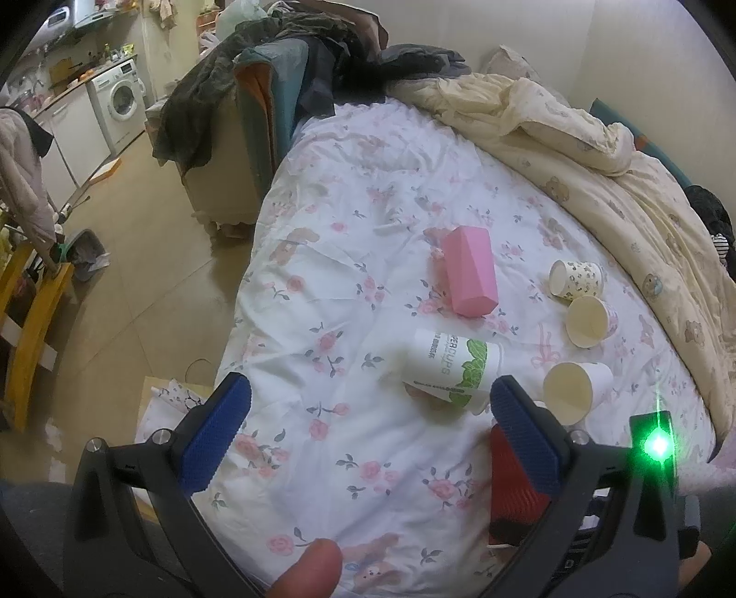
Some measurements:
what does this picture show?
it shows a gripper over a bed with a floral sheet, with paper cups and a pink container scattered on it in a cluttered room.
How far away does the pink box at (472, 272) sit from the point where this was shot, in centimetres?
29.4 cm.
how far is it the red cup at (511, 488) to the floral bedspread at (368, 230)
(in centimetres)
32.5 cm.
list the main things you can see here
paper cups, pink container, red object, floral sheet, blanket, clothes, washing machine, gripper
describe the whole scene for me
a gripper with two dark fingers reaches over a bed covered in a white floral sheet, where several paper cups, a pink container and a red object are lying around. a cream blanket is bunched up along the right and dark clothes are piled at the far end. off to the left there's a tiled floor leading to a kitchen area with a washing machine.
